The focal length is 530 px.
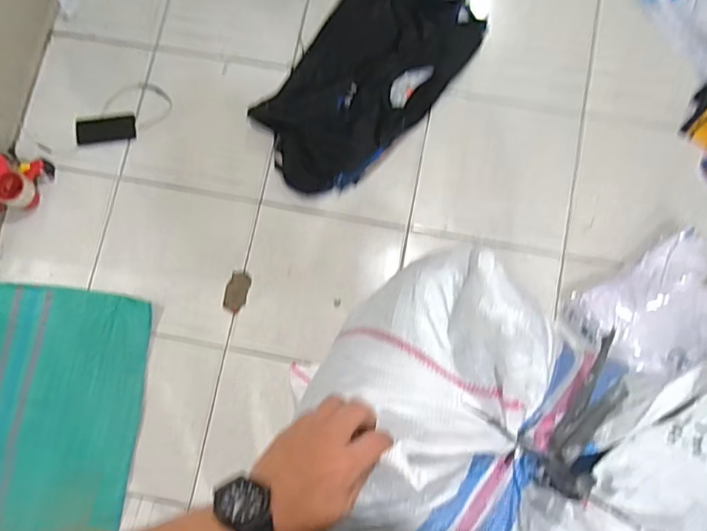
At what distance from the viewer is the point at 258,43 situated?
154.7 centimetres

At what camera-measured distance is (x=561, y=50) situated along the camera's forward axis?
5.153 feet

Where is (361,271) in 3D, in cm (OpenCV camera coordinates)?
(1.7, 2.1, 142.8)

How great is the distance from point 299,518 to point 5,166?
4.570ft

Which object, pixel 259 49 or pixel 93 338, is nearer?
pixel 93 338

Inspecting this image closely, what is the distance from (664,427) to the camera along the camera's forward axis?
1.598 feet

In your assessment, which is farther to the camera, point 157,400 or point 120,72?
point 120,72

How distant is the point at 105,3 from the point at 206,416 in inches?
47.73

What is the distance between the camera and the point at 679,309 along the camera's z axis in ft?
4.279

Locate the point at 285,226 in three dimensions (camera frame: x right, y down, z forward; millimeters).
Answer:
(-186, -100, 1415)

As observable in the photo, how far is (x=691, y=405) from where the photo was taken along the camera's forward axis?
48.0 cm

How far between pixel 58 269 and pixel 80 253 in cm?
7.4

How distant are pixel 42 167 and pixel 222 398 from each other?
804 mm

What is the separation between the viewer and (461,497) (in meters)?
0.487

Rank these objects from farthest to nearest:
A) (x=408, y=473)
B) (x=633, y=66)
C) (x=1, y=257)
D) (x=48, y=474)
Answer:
1. (x=633, y=66)
2. (x=1, y=257)
3. (x=48, y=474)
4. (x=408, y=473)

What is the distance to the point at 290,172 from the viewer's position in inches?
56.60

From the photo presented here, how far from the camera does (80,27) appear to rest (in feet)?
5.070

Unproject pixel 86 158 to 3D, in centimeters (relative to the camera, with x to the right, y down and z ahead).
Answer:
(-74.6, -29.2, 145.7)

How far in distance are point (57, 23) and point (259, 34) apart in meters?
0.584

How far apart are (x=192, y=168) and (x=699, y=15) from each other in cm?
142.4

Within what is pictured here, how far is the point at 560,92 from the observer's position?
1536 mm

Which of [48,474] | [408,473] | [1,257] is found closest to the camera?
[408,473]

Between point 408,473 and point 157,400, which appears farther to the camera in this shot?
point 157,400
